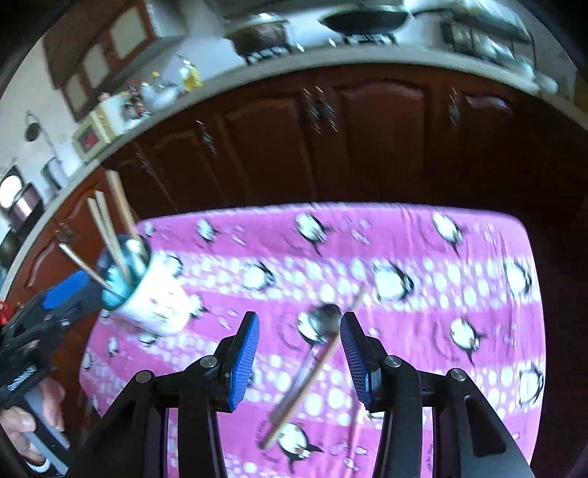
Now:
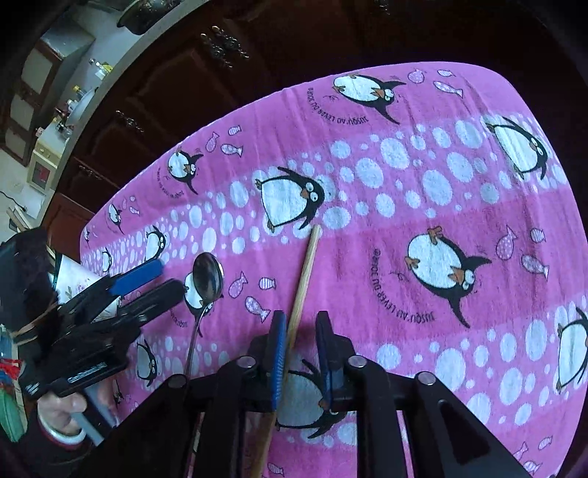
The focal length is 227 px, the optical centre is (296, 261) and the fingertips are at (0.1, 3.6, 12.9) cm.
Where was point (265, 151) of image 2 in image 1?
[384, 248]
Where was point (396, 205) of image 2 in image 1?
[449, 303]
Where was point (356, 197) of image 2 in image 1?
[430, 294]
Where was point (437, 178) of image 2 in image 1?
[471, 292]
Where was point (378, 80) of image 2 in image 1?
[456, 224]
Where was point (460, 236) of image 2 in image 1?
[476, 323]
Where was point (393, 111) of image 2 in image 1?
[459, 248]
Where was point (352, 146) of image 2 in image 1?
[434, 263]
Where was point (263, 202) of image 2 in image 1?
[375, 281]
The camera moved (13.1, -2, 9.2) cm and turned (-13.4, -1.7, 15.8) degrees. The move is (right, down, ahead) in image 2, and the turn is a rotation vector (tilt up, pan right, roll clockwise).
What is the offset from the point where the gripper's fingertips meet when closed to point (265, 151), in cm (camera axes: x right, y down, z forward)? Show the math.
Same point in image 1: (384, 248)
Lens distortion: too large to triangulate
Depth by eye: about 17.2 cm
Right of the camera: about -2.5 cm
Down from the camera: about -9.2 cm
Offset = (right, down, depth) - fingertips = (-2.5, -9.2, 17.2) - (0.1, 3.6, 12.9) = (-2.6, -12.8, 4.3) cm
Is that point where the fingertips would close? no
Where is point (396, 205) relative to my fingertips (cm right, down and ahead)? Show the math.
Same point in image 1: (449, 303)
Lens distortion: too large to triangulate
Depth by eye: about 13.3 cm
Right of the camera: about 6.5 cm
Down from the camera: about -3.6 cm
Offset = (right, down, depth) - fingertips = (6.5, -3.6, 13.3) - (0.1, 3.6, 12.9) = (6.4, -7.2, 0.4) cm
Is that point where the fingertips would close? no
